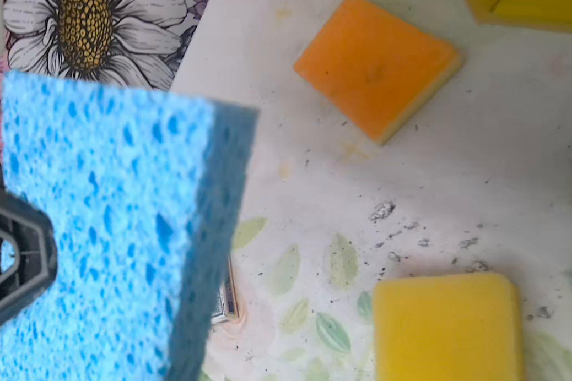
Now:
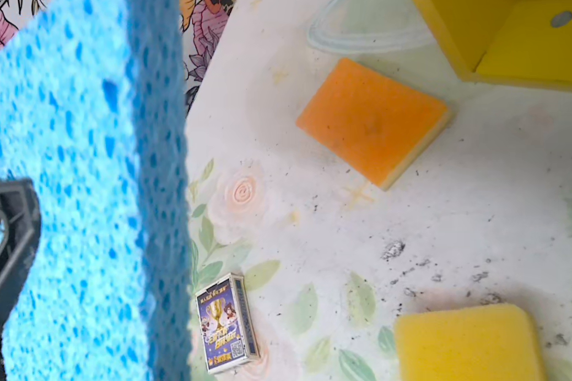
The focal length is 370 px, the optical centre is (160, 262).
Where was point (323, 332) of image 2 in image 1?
[303, 294]
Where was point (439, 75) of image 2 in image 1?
[454, 15]
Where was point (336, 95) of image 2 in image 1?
[338, 37]
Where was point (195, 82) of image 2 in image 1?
[194, 21]
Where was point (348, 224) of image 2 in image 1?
[338, 182]
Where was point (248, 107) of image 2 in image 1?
[246, 49]
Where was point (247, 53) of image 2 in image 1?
out of view
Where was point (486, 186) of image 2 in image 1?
[488, 144]
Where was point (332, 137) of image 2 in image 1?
[330, 85]
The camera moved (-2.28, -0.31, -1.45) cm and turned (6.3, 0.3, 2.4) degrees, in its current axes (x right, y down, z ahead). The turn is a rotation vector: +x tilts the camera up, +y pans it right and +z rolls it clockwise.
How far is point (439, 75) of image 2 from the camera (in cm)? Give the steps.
Match in image 1: (454, 15)
Lens distortion: small, but non-square pixels can throw off triangulation
Estimated depth ~ 29.9 cm
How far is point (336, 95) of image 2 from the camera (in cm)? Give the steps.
Match in image 1: (338, 37)
Lens distortion: small, but non-square pixels can throw off triangulation
Estimated depth ~ 34.5 cm
